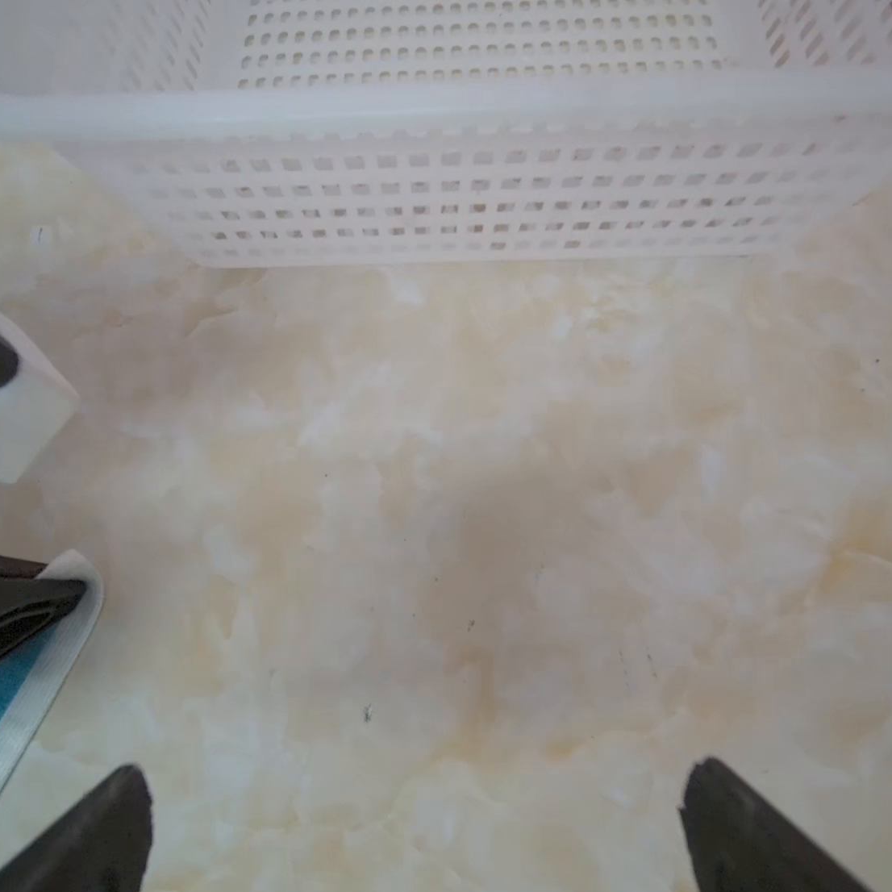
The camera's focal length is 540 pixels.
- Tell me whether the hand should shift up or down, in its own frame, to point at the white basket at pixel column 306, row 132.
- It's up.
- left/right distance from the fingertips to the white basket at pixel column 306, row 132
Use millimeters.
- From here, 27 millimeters left.
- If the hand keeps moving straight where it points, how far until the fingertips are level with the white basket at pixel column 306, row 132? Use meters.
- 0.112 meters along the approach axis.
